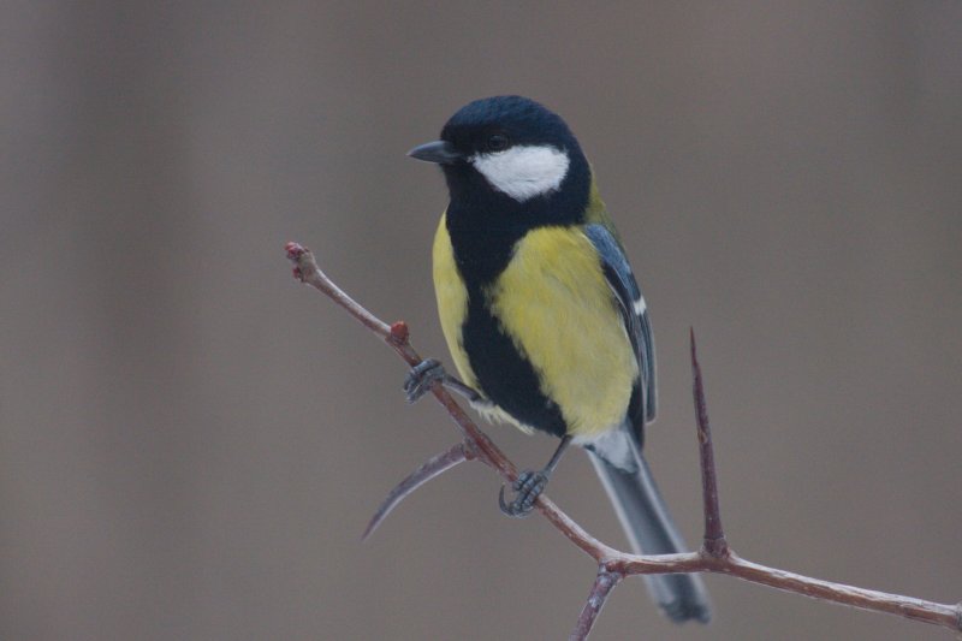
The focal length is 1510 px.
The physical length of the great tit at pixel (550, 313) comes to roughly 13 cm.
The width across the great tit at pixel (550, 313) works out to 6 cm.
